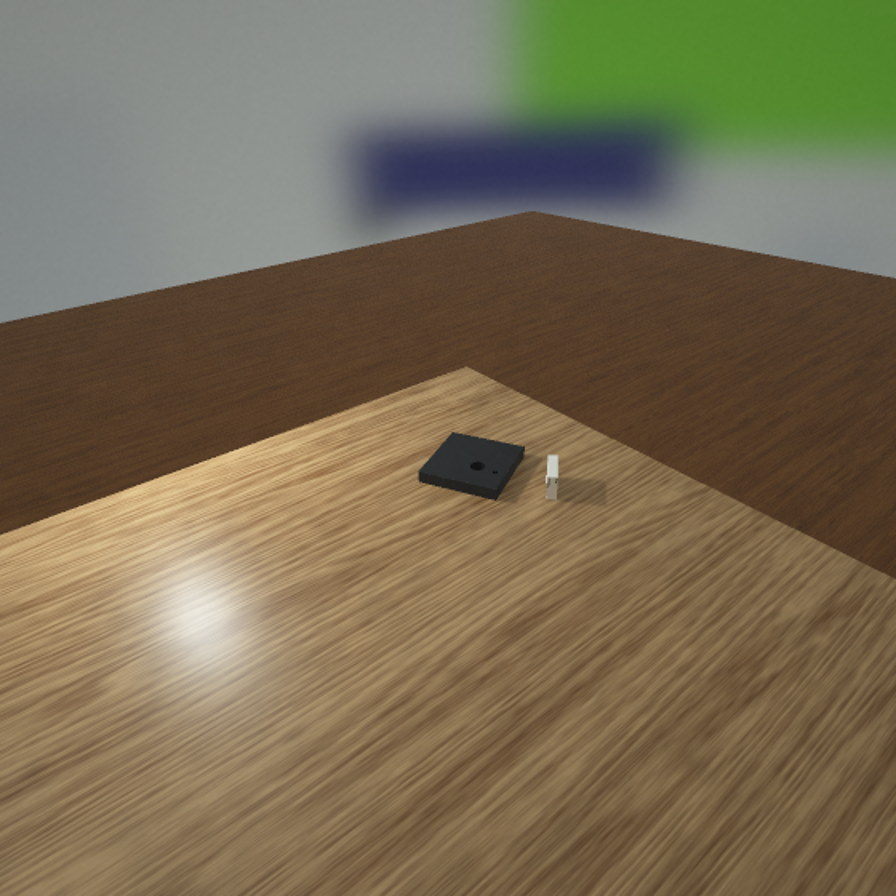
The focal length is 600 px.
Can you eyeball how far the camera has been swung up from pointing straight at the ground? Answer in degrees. 58°
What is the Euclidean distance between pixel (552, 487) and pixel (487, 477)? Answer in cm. 9.1 cm
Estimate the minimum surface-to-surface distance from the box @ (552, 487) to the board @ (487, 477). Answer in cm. 4.6 cm
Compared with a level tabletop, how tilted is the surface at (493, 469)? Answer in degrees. 1°
